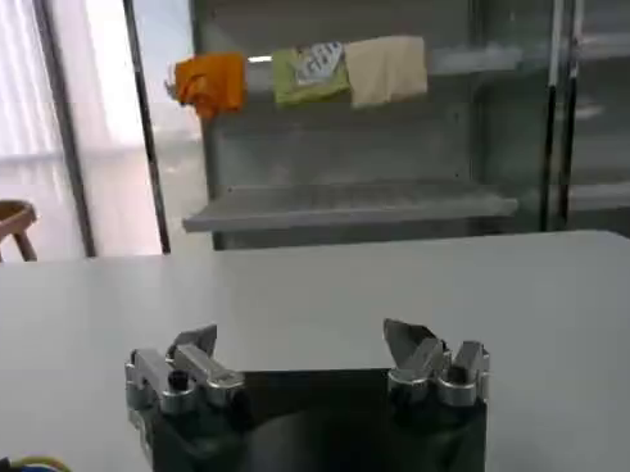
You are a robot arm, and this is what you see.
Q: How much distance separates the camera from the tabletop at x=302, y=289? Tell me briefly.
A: Approximately 47.4 centimeters.
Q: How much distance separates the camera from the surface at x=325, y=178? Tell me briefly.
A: Approximately 152.0 centimeters.
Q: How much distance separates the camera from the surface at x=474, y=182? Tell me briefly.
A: Approximately 140.8 centimeters.
